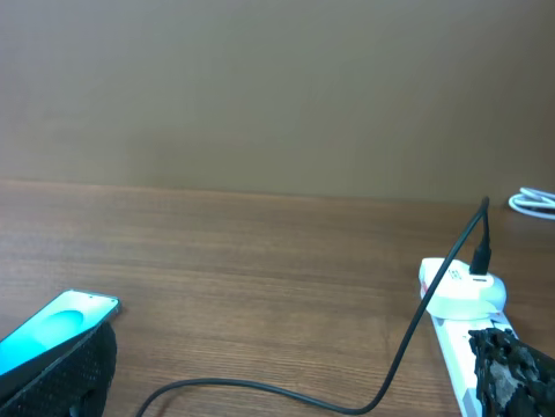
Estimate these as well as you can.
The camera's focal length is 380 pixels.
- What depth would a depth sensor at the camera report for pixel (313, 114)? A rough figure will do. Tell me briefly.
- Depth: 582 millimetres.
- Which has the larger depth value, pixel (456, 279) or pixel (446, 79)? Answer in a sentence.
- The farther one is pixel (446, 79).
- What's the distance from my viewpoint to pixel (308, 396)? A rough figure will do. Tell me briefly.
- Approximately 291 millimetres.
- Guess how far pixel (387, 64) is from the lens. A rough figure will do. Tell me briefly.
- Looks like 537 millimetres.
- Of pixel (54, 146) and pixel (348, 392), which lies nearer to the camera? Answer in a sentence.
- Pixel (348, 392) is in front.
